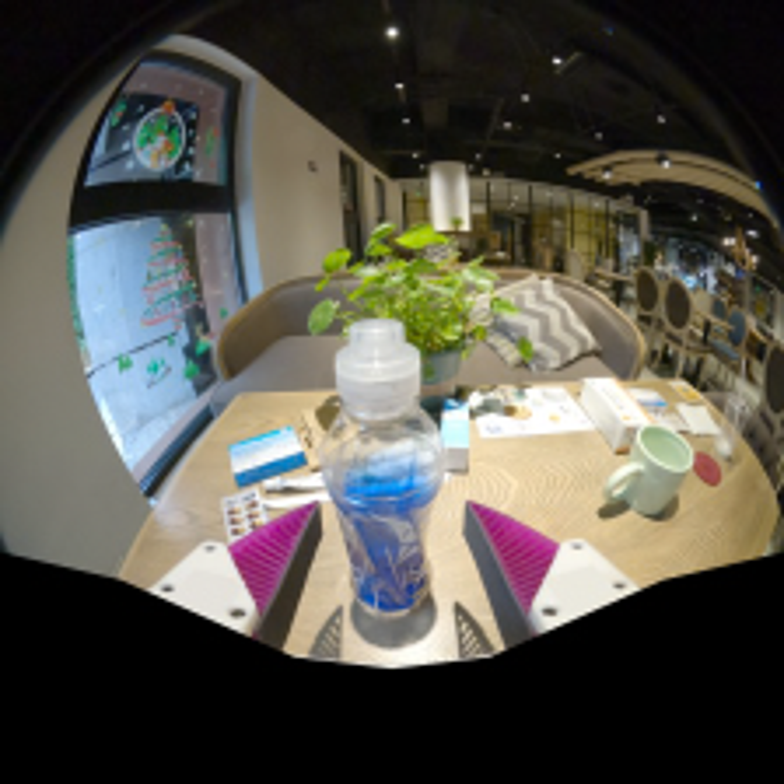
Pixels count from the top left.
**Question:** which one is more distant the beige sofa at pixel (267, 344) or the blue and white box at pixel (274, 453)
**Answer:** The beige sofa

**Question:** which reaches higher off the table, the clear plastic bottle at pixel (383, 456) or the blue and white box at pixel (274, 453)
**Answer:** The clear plastic bottle

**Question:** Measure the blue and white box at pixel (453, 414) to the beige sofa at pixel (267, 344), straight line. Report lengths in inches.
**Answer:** 47.5 inches

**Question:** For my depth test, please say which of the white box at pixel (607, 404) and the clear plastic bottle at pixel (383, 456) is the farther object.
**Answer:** The white box

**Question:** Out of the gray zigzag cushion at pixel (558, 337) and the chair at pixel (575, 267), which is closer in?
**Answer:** The gray zigzag cushion

